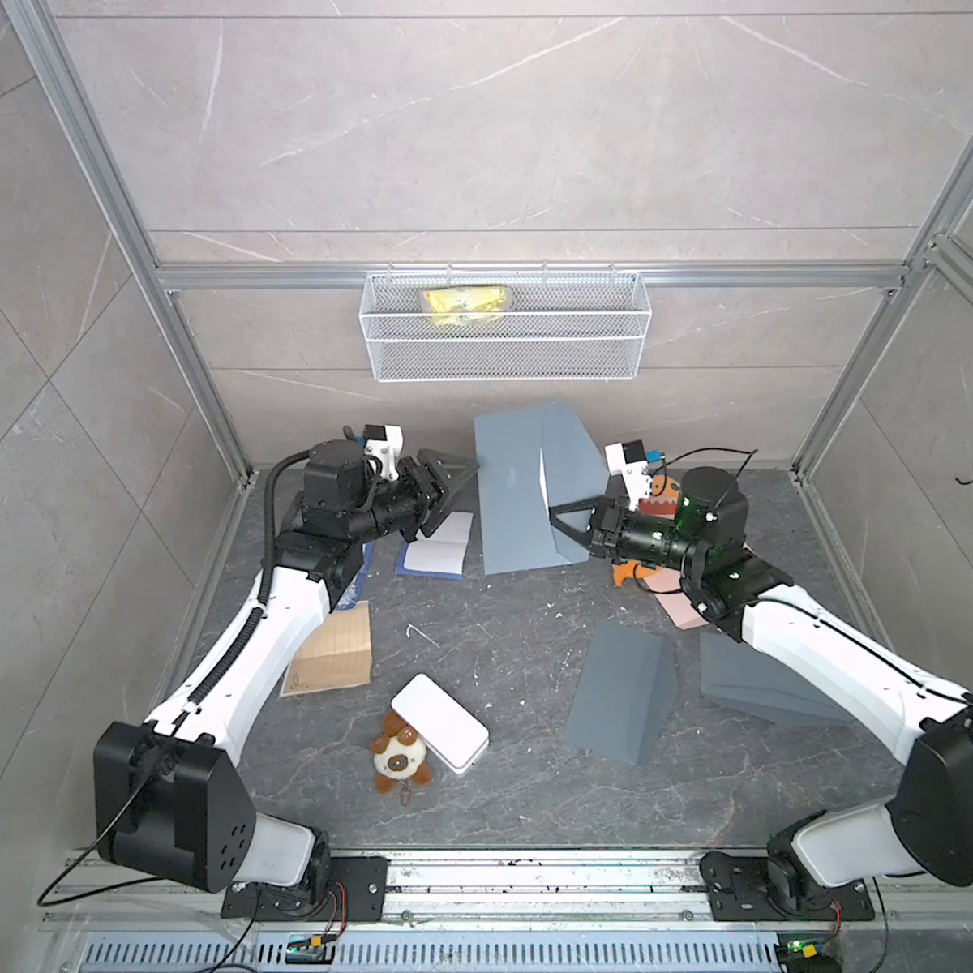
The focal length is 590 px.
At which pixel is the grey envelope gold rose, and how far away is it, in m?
(623, 692), 0.919 m
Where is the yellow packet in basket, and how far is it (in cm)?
(453, 306), 85.0 cm
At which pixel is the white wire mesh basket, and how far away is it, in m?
(449, 325), 0.912 m
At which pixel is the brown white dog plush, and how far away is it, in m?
(400, 752), 0.828 m
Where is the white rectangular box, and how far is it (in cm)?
(444, 724), 84.2 cm
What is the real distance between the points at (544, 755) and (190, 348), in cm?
89.4
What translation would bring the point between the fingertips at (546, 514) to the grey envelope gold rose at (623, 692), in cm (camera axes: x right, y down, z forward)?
13.7, 27.5, 17.7
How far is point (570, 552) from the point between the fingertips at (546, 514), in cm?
6.0
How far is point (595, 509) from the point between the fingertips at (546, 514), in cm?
6.7
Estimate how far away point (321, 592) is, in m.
0.56
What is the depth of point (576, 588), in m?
1.05
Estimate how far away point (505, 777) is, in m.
0.85
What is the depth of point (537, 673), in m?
0.95
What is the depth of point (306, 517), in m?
0.61
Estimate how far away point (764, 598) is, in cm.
57.8
